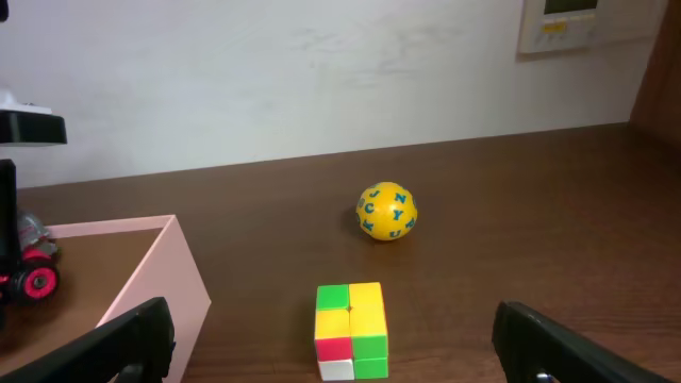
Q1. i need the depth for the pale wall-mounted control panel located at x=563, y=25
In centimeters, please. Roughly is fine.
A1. 54

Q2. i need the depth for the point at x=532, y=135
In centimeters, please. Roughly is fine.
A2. 62

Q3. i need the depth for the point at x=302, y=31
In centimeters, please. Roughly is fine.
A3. 53

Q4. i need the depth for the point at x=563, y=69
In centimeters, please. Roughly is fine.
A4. 58

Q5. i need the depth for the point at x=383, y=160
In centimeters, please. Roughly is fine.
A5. 59

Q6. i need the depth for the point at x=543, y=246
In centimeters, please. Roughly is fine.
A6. 36

